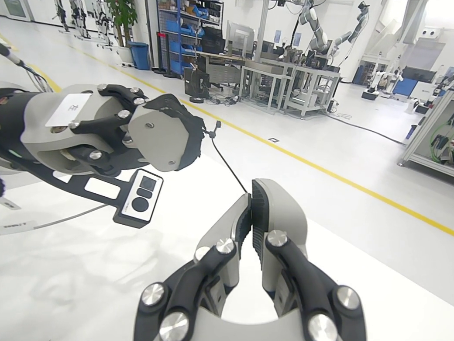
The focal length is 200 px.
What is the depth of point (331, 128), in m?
3.47
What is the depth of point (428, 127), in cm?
233.0
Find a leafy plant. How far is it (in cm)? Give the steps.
Pixel: (120, 1)
Edges: (109, 11), (134, 4)
Size in the image = √((134 − 109)² + (11 − 4)²) = 26 px
Actual size ≈ 50.7 cm
Depth = focal length × actual size ÷ size in the image = 200 × 50.7 ÷ 26 = 390.0 cm
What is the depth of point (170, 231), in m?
0.34
